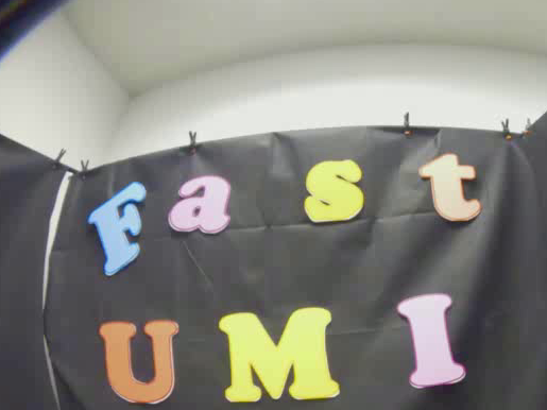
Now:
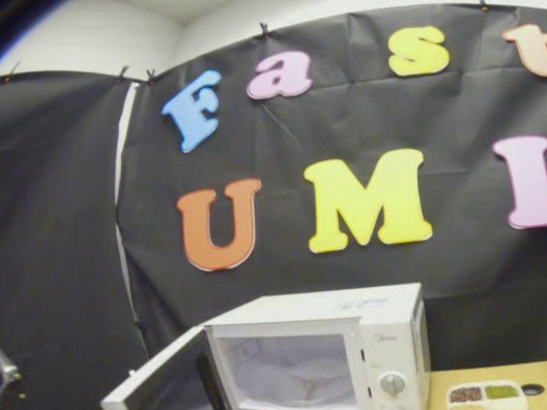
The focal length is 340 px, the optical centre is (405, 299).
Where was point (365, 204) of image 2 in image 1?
[277, 361]
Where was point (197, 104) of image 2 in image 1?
[121, 221]
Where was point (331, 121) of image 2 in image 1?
[246, 269]
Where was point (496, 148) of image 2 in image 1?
[400, 308]
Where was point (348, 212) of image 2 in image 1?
[261, 367]
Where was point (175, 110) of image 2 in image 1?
[101, 223]
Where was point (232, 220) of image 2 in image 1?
[151, 358]
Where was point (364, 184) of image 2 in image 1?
[275, 341]
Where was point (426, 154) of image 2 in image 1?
[334, 313]
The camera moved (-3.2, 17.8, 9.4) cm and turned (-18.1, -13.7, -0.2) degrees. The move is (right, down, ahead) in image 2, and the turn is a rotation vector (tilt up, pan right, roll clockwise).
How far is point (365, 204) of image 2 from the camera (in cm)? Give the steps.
Same point in image 1: (277, 361)
Lens distortion: too large to triangulate
Depth by eye ≈ 87.2 cm
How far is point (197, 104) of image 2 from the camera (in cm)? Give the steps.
Same point in image 1: (121, 221)
Lens distortion: too large to triangulate
Depth by eye ≈ 78.0 cm
